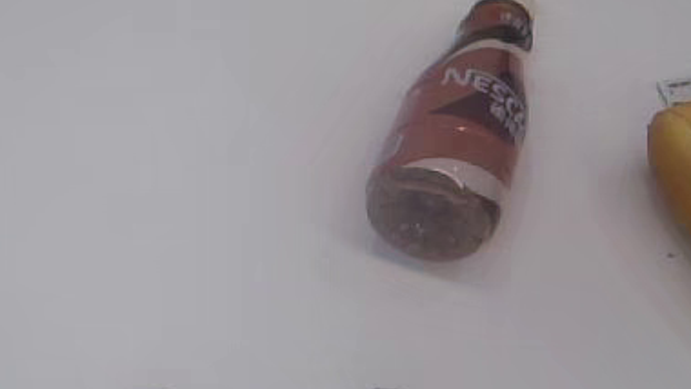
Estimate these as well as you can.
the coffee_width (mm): 54
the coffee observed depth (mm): 382
